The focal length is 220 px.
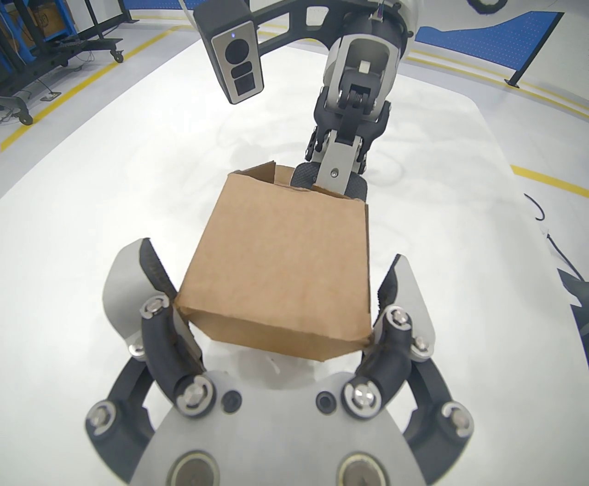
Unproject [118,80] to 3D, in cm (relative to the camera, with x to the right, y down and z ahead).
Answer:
(-124.5, -127.1, 156.8)

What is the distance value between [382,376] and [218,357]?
0.115 metres

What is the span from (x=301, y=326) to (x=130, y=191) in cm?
22.2

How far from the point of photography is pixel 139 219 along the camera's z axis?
199 millimetres

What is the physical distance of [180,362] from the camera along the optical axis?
0.223 feet

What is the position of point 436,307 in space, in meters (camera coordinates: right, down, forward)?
(0.133, 0.052, 0.184)

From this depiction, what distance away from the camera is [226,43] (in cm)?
14.0

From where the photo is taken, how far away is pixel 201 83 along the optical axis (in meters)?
0.341

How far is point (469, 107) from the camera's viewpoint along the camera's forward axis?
41.0 cm

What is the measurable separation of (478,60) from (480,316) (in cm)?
337.9

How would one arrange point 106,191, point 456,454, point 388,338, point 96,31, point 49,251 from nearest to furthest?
1. point 456,454
2. point 388,338
3. point 49,251
4. point 106,191
5. point 96,31

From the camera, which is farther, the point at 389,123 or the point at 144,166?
the point at 389,123

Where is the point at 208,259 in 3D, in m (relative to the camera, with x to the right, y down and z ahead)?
(-0.032, 0.006, 0.096)

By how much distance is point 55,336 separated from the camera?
141 mm

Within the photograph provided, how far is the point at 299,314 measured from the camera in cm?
8.9

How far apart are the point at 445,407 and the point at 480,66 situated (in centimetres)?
353.3

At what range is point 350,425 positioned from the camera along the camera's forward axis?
53 millimetres

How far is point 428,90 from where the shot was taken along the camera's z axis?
42.4cm

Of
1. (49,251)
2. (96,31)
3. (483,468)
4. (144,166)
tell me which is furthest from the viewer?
(96,31)

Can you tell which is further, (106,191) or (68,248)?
(106,191)

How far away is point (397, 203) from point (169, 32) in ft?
10.743

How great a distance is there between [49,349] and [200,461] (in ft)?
0.549

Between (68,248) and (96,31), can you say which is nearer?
(68,248)
